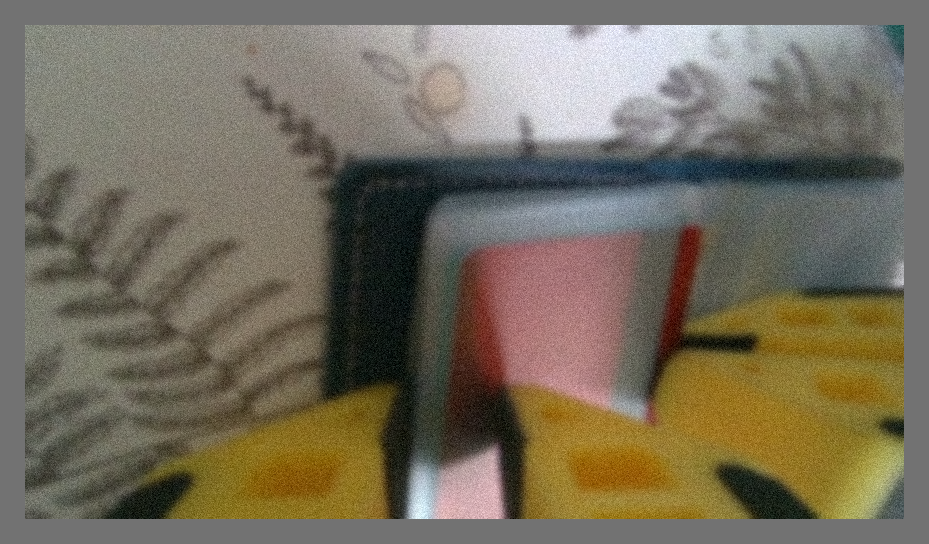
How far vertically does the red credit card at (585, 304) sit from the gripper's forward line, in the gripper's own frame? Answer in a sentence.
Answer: The vertical component of the red credit card at (585, 304)'s offset from the gripper axis, in the wrist image, is 13mm up.
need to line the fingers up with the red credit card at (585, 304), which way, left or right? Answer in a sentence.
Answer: Relative to my fingers, the red credit card at (585, 304) is on my right.
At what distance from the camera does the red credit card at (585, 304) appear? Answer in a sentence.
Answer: Measured from the camera, the red credit card at (585, 304) is 98mm away.
